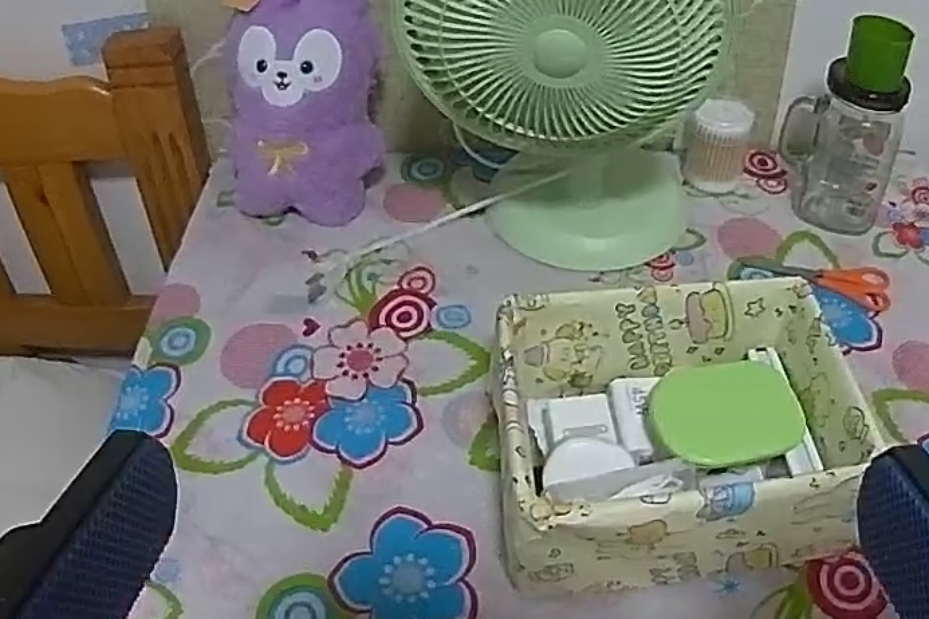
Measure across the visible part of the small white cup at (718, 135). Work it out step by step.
True size ≈ 8.7 cm
Edge pixels: (712, 192), (722, 98)
Size in the image = sqrt((722 - 712)^2 + (192 - 98)^2) = 95 px
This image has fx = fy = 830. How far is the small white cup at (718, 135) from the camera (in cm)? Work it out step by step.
Depth = focal length * true size / size in the image = 830 * 8.7 / 95 = 76.0 cm
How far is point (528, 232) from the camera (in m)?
0.67
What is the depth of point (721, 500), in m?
0.37
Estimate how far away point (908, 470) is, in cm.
9.7
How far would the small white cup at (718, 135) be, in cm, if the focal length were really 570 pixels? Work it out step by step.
Depth = focal length * true size / size in the image = 570 * 8.7 / 95 = 52.2 cm
